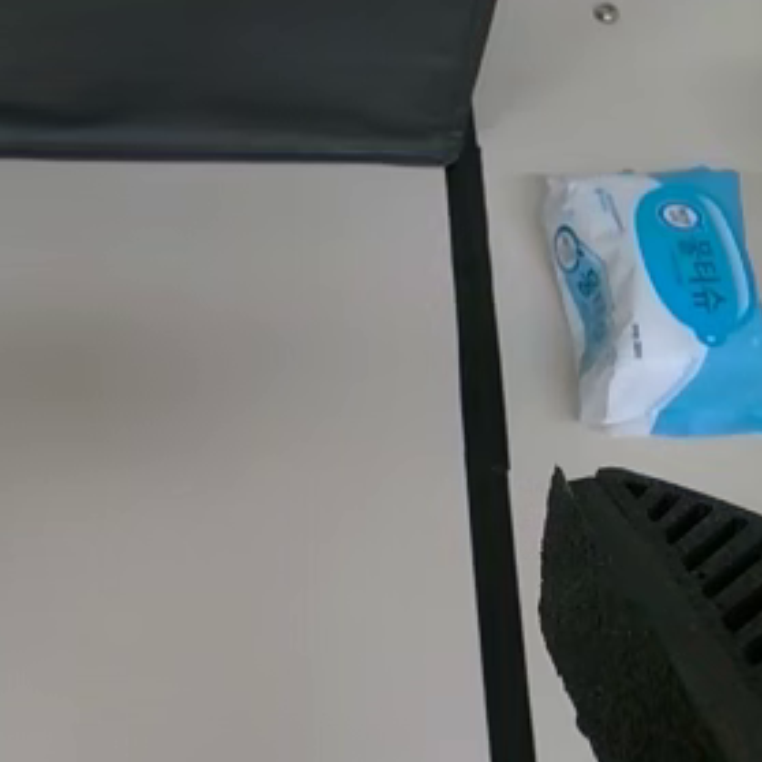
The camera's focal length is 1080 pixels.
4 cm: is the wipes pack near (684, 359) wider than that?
yes
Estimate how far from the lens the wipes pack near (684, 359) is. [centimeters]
43.7 cm
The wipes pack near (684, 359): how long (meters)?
0.118 m
